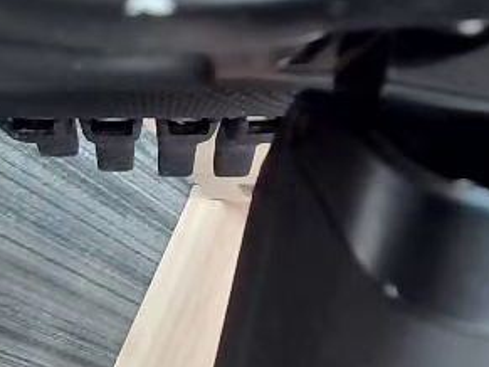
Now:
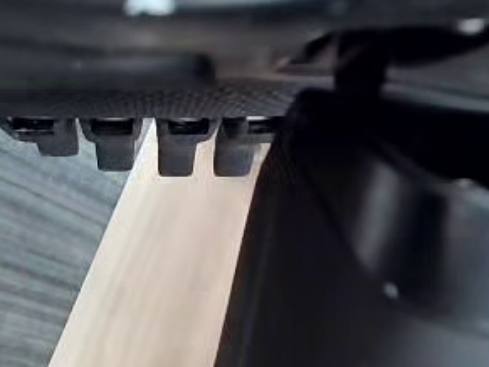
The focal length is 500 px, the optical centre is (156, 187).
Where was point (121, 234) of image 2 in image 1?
[154, 315]
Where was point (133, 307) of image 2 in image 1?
out of view
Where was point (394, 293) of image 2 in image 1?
on the gripper
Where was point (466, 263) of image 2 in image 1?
on the gripper
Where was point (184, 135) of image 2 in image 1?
on the gripper
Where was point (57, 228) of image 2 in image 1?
[90, 306]
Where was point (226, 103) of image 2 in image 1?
on the gripper
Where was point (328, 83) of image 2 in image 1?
on the gripper
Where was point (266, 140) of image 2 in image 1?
on the gripper
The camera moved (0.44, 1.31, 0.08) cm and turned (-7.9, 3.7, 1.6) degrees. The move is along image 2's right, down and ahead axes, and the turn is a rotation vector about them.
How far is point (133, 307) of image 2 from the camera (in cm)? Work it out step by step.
Match in image 1: out of view, so can't triangulate
Estimated depth ≈ 72.8 cm
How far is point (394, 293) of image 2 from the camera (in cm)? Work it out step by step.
Match in image 1: it moves with the camera, so can't triangulate
Estimated depth ≈ 4.6 cm
